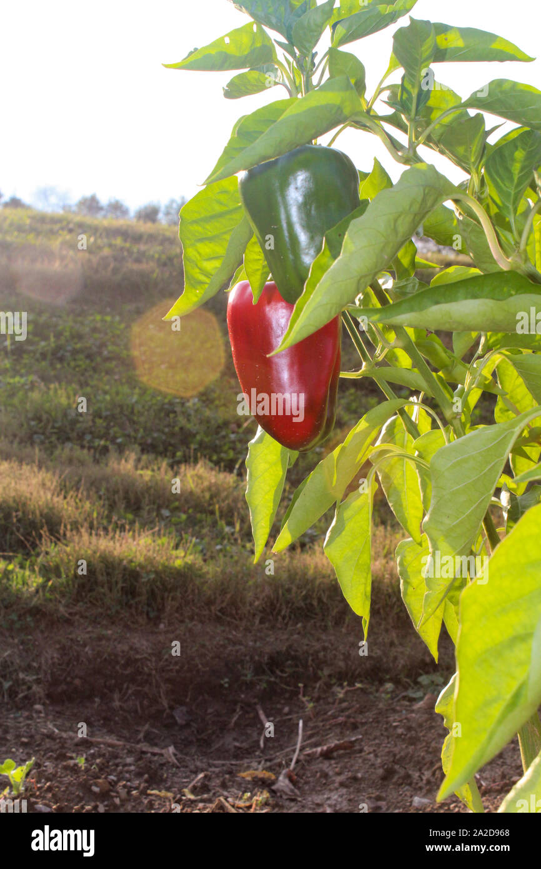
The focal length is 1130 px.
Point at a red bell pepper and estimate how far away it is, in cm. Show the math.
Position in the image: (287, 373)
Opposite edges: (243, 281), (316, 442)
Span in the image = √((316 - 243)² + (442 - 281)²) = 177 px
Actual span ≈ 12.4 cm
Depth = focal length × actual span / span in the image = 1130 × 12.4 / 177 = 79.2 cm
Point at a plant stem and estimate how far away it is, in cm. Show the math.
Position in the image: (422, 366)
Opposite edges: (372, 282), (462, 434)
Span in the image = √((462 - 372)² + (434 - 282)²) = 177 px
Actual span ≈ 11.3 cm
Depth = focal length × actual span / span in the image = 1130 × 11.3 / 177 = 72.1 cm
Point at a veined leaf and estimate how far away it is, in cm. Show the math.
Position in the image: (370, 249)
Opposite edges: (282, 349), (436, 170)
Span in the image = √((436 - 282)² + (349 - 170)²) = 236 px
Actual span ≈ 12.0 cm
Depth = focal length × actual span / span in the image = 1130 × 12.0 / 236 = 57.5 cm
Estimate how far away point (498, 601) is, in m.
0.53
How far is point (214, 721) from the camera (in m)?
1.66
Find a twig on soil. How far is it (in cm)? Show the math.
Position in the image: (122, 744)
Opposite edges: (49, 726), (175, 759)
Span in the image = √((175 - 49)² + (759 - 726)²) = 130 px
Actual span ≈ 17.8 cm
Depth = focal length × actual span / span in the image = 1130 × 17.8 / 130 = 154.7 cm
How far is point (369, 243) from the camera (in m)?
0.57
